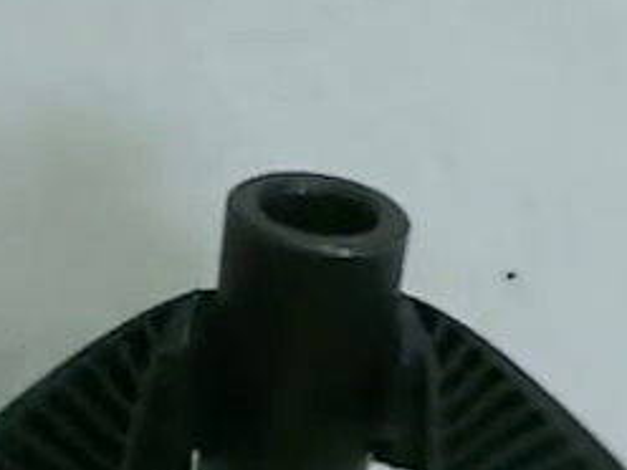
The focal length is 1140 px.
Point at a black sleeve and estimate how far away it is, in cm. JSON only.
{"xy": [312, 264], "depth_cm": 11.3}
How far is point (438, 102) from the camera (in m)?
0.173
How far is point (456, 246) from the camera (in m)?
0.171
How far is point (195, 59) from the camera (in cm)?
16.9
